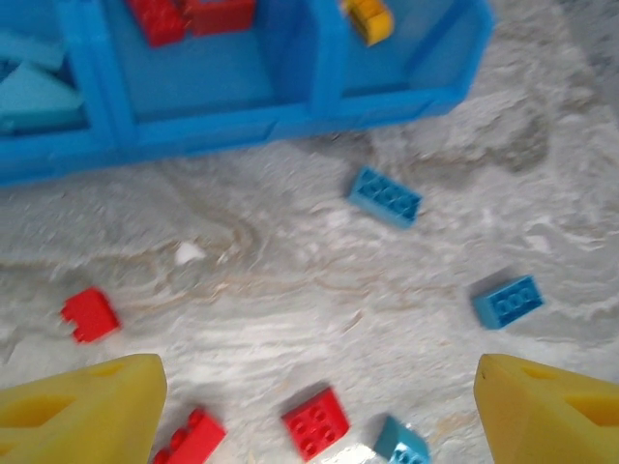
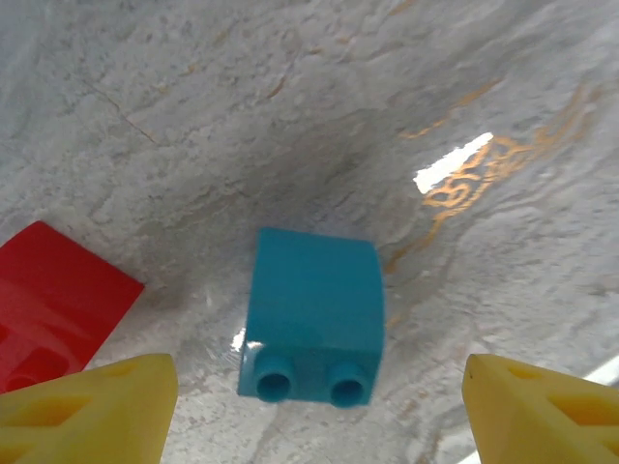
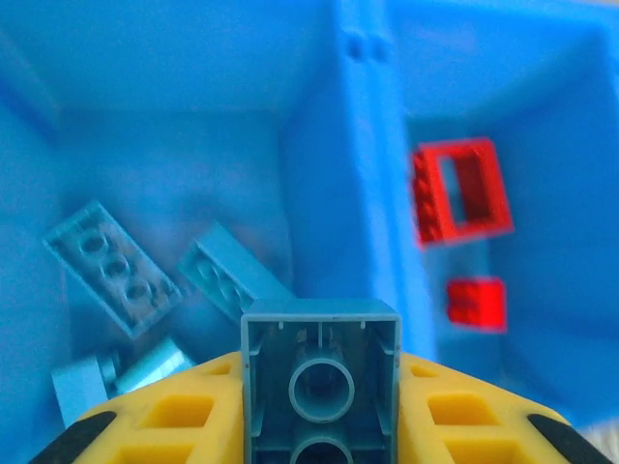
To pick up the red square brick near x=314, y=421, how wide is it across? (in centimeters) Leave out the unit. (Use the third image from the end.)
4.3
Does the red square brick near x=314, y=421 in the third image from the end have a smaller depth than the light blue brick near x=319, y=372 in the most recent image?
No.
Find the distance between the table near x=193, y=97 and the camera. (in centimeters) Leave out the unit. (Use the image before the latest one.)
9.0
